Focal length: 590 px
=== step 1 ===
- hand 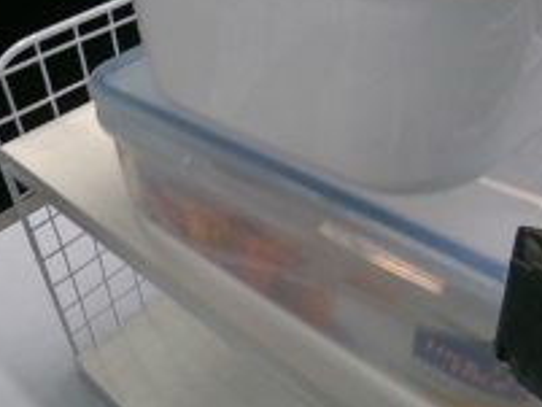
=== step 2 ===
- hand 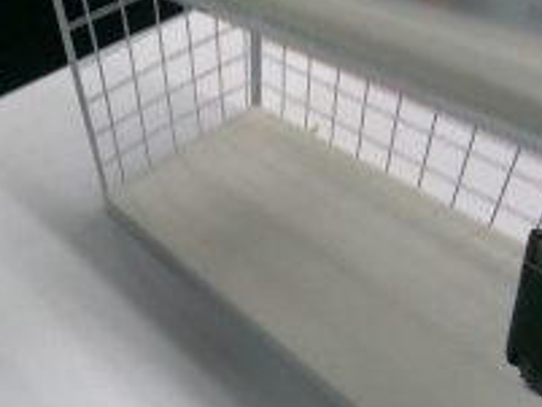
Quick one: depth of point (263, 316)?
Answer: 32.9 cm
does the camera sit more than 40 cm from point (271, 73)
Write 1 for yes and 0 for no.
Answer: 1
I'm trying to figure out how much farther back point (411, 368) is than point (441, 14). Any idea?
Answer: 13.3 cm
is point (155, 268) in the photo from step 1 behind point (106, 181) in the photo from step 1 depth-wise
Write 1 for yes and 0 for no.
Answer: 0
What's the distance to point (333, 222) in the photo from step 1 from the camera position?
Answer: 15.9 cm
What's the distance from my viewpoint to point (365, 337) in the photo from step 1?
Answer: 18.2 cm
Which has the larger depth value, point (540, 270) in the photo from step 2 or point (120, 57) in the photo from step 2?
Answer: point (120, 57) in the photo from step 2
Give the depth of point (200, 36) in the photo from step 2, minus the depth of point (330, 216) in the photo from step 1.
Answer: 43.8 cm
